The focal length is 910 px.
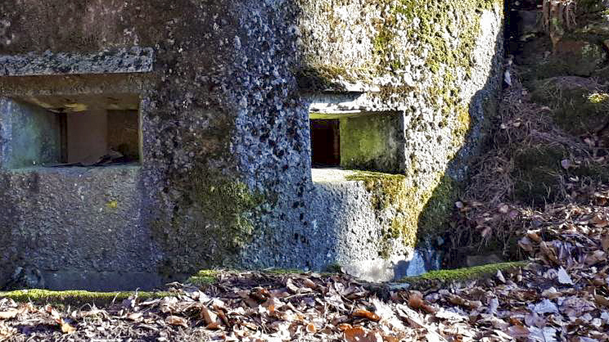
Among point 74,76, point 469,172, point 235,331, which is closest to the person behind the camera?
point 235,331

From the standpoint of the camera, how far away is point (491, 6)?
6.46 meters

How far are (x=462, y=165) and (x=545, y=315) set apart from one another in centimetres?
163

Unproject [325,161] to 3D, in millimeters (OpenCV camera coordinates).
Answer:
(127, -67, 6022)

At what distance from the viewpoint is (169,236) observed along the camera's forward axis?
503 centimetres

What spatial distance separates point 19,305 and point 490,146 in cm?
338

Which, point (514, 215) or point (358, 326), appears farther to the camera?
point (514, 215)

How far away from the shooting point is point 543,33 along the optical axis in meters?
6.95

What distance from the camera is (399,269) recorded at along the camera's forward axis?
5.56 m

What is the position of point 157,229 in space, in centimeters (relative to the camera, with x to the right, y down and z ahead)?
(-82, 32, 503)

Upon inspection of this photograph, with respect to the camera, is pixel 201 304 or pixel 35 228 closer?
pixel 201 304

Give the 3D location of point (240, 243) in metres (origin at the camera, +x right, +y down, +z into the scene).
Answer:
(-0.36, 0.39, 5.03)

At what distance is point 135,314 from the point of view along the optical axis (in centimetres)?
412

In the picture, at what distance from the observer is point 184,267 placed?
16.5ft

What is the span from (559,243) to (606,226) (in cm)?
32

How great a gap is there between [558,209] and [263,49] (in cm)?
206

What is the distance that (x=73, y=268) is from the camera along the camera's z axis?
5.04 metres

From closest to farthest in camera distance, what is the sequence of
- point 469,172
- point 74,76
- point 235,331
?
point 235,331 → point 74,76 → point 469,172

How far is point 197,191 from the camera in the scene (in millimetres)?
5017

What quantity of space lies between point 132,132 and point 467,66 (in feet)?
7.42

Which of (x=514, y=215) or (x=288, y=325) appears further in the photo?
(x=514, y=215)

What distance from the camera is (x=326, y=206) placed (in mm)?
5255

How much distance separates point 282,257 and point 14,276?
1.51m
